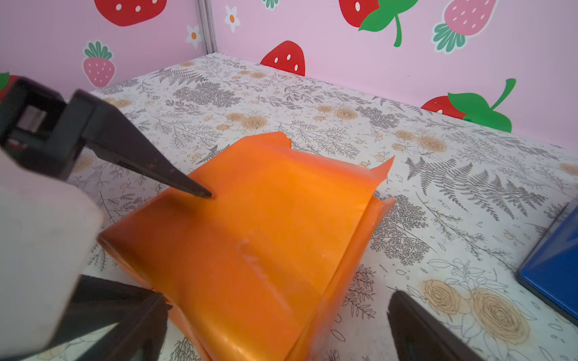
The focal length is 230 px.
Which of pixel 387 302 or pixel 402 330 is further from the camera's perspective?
pixel 387 302

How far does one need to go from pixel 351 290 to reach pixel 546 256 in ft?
0.533

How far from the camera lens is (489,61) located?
1.318ft

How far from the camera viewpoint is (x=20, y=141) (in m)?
0.089

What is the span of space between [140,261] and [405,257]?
0.733 ft

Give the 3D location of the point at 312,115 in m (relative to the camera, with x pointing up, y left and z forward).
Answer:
(0.114, -0.042, 0.428)

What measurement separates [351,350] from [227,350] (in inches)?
4.48

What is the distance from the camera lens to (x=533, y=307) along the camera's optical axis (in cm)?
20.2

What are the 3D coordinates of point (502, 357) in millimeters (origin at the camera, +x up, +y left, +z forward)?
(-121, -155, 177)

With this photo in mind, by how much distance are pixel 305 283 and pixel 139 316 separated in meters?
0.076

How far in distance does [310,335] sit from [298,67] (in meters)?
0.612

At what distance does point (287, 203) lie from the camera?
0.510 ft

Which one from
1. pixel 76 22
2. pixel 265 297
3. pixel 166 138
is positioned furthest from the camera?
pixel 76 22

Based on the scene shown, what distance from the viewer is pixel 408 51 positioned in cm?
45.7

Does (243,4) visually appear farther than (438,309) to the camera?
Yes

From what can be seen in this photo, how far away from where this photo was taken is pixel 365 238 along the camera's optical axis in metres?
0.146

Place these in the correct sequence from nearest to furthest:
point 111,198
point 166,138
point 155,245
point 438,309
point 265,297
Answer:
point 265,297
point 155,245
point 438,309
point 111,198
point 166,138

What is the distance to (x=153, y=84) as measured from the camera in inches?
20.06

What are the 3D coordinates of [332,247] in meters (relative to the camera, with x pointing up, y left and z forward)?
(-0.036, -0.024, 0.133)

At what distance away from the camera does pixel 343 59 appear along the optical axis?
532mm

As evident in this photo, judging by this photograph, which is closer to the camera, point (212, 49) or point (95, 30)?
point (95, 30)

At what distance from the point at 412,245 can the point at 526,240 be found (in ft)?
0.396

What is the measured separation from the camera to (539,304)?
20.5 cm
